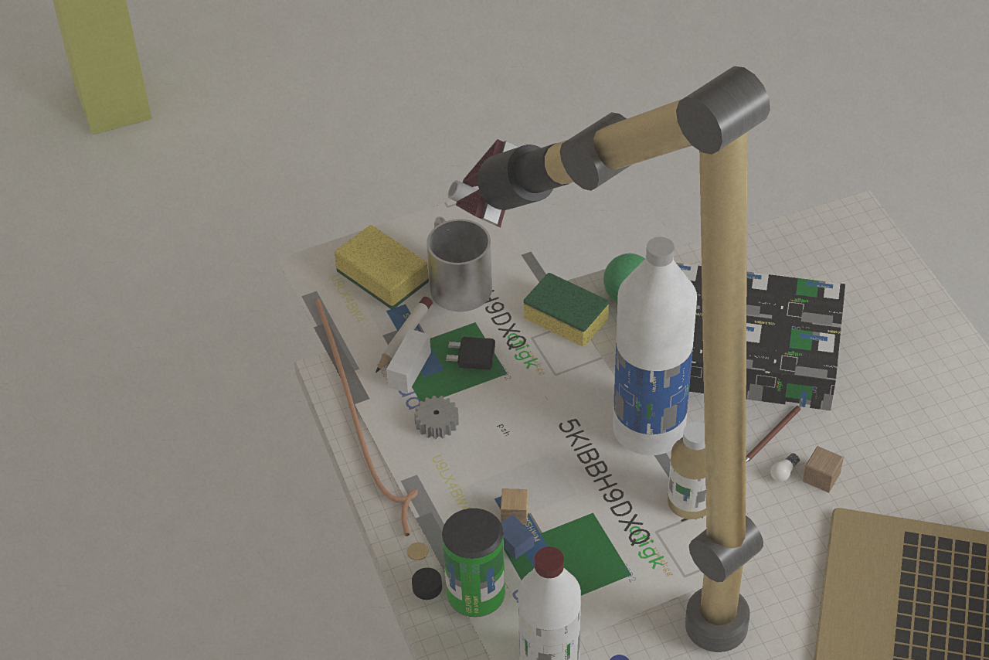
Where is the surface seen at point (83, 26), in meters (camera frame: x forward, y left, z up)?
(3.595, 0.810, 0.598)

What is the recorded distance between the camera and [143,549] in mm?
3090

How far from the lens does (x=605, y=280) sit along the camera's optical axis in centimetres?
231.9

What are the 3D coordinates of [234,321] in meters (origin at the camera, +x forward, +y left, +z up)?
(3.435, 0.490, 0.017)

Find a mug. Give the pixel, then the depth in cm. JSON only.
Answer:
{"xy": [459, 264], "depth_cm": 227.6}

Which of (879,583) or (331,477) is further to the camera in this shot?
(331,477)

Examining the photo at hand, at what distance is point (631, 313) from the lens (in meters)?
2.013

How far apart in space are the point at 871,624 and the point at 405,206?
1823 mm

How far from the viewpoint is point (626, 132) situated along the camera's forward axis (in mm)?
1623

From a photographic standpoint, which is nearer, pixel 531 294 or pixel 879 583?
pixel 879 583

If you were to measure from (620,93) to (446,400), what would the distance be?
1.757m

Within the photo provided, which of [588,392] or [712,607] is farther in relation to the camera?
[588,392]

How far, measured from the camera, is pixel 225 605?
3.010 metres

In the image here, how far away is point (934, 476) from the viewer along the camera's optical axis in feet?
7.053

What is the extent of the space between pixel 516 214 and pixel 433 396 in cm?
142.3

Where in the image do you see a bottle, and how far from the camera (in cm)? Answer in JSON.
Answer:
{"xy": [688, 474], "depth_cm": 205.2}

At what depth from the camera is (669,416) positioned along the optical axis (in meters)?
2.129

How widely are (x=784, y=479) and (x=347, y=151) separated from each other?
1812mm

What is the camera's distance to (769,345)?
87.28 inches
